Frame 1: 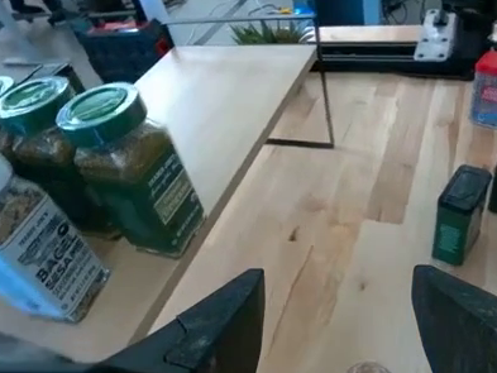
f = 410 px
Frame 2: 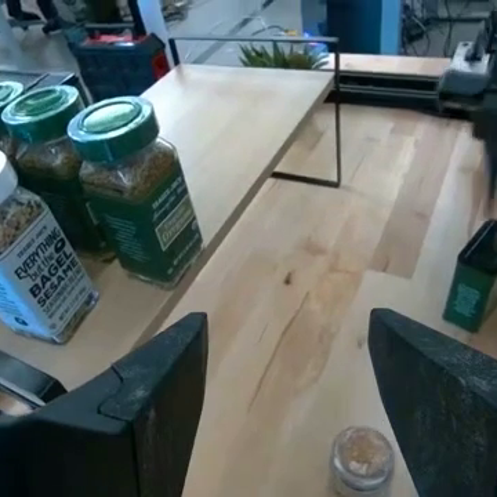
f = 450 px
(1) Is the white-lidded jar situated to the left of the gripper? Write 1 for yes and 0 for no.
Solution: 1
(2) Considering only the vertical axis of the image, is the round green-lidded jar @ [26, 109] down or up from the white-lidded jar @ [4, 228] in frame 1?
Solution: up
